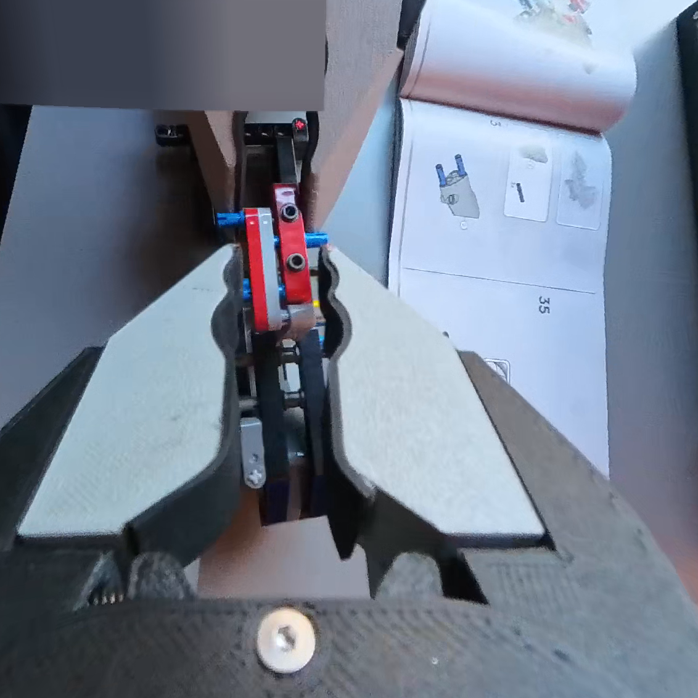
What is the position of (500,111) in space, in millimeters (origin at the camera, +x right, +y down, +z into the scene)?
(83, -135, 281)

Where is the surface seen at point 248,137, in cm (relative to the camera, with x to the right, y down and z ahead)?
(-4.9, -10.2, 22.4)

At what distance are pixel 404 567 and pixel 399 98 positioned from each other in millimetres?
258

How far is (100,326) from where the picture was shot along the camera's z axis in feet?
0.705

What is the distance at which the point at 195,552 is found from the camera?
7.5 cm

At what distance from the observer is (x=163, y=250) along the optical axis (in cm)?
22.5

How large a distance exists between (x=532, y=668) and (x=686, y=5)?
426 mm

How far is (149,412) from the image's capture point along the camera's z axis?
0.078 m

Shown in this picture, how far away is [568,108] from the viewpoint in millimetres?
282

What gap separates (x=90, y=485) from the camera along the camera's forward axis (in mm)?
67

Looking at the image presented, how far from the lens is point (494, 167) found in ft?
0.896

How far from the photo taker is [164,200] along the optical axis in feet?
0.741

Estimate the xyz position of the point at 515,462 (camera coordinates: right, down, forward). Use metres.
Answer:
(0.024, 0.016, 0.080)

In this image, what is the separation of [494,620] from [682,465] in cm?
29.9

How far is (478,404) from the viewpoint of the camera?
0.088m
